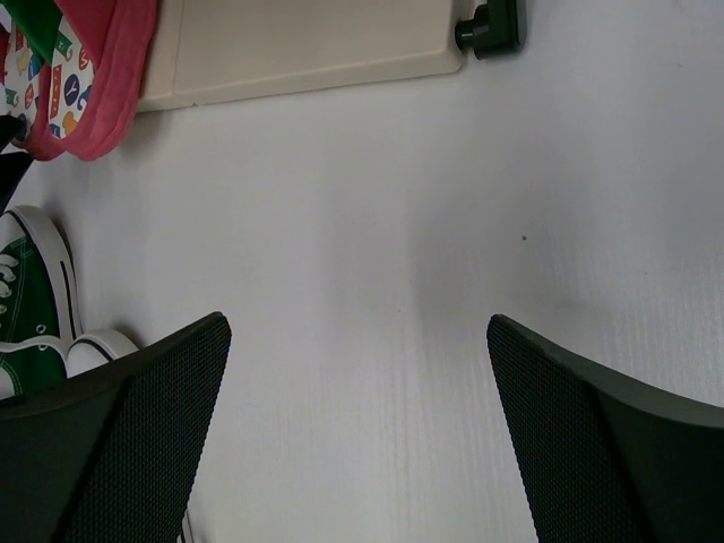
Question: Which of the pink flip-flop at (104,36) or the green sneaker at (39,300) has the larger y coordinate if y increases downward in the image?
a: the green sneaker b: the pink flip-flop
Answer: a: the green sneaker

Question: Does hugging the left side of the frame give more or less clearance from the green sneaker than hugging the right side?
a: more b: less
Answer: b: less

Question: Where, left or right, would the pink flip-flop be in a left-right mirrored copy of the picture?
a: left b: right
Answer: b: right

Question: Suppose the wrist-camera picture is spun 180 degrees. Of the green sneaker or the pink flip-flop, which ends up closer to the image's top?
a: the green sneaker b: the pink flip-flop
Answer: a: the green sneaker

Question: Cropping away the half of the image with the green sneaker, which half would be kept, left or right?
a: right b: left
Answer: a: right

Question: To centre the pink flip-flop in a zoomed-in view, which direction should the view window pan, left or right?
a: left b: right
Answer: a: left

